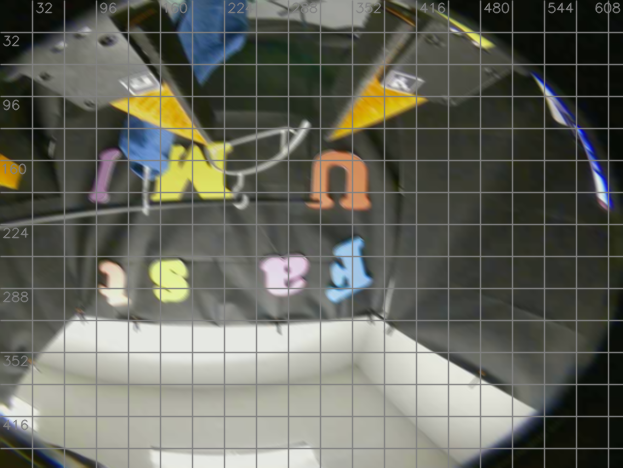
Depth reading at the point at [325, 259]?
97.4 cm.

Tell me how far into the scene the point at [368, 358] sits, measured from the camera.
201.2 cm.

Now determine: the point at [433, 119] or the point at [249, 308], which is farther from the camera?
The point at [249, 308].

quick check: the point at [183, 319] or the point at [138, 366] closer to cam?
The point at [183, 319].

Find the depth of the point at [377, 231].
98.4 cm.

